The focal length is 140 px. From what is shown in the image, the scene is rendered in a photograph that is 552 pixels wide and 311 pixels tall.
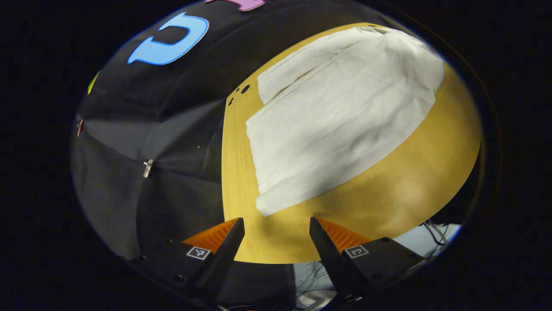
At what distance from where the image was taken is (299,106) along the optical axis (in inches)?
10.25

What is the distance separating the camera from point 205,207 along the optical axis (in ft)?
2.059

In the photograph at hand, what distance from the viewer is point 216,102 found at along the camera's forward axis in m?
0.628

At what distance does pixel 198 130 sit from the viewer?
63.0 centimetres

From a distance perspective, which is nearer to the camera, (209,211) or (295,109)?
(295,109)

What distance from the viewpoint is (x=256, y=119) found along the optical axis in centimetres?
34.2

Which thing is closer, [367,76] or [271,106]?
[367,76]

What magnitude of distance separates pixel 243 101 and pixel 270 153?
0.326 metres

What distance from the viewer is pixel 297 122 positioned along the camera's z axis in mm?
250

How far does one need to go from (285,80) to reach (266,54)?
310 millimetres

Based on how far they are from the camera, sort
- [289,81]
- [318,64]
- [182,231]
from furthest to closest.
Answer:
[182,231] → [289,81] → [318,64]

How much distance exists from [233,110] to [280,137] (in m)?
0.336

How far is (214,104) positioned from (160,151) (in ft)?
1.312

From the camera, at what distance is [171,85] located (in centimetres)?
38.2

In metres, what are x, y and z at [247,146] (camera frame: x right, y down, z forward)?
(-0.071, -0.034, 0.339)

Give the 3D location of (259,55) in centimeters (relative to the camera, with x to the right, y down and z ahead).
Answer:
(-7.3, -52.4, 44.8)

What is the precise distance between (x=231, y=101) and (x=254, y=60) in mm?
249

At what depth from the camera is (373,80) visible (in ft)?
0.532

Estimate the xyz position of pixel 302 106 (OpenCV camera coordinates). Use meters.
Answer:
(0.054, -0.120, 0.255)

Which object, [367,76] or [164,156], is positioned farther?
[164,156]

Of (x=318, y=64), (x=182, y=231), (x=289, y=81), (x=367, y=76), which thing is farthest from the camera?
(x=182, y=231)

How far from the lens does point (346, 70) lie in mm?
208

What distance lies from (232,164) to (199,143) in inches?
16.72
